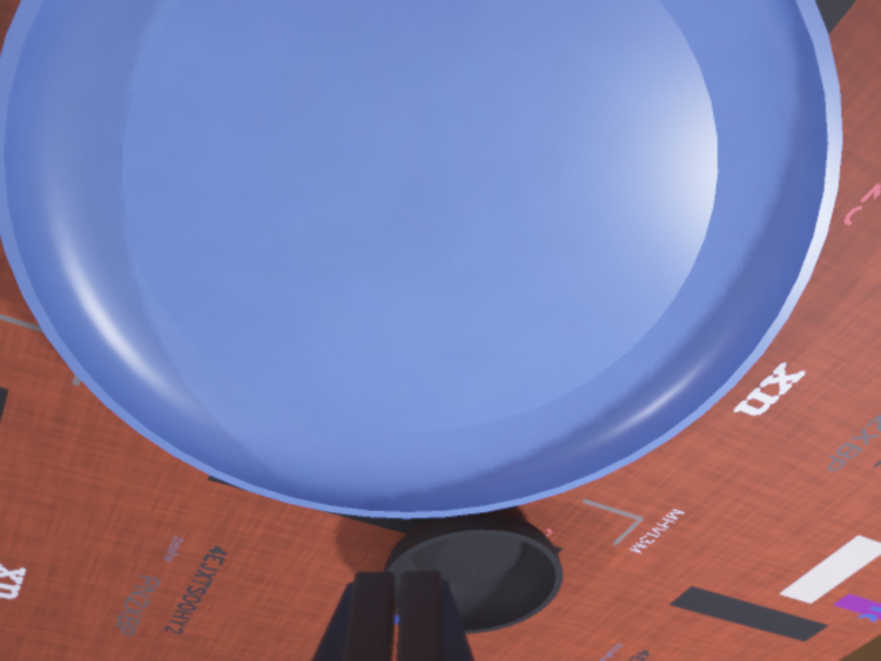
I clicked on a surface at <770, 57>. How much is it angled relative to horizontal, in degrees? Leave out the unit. 36
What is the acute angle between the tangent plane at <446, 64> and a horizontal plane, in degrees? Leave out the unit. 0
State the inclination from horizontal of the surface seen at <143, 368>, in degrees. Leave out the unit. 36
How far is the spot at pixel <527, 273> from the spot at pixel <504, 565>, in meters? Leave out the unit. 0.180
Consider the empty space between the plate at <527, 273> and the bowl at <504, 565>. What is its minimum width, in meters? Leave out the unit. 0.014
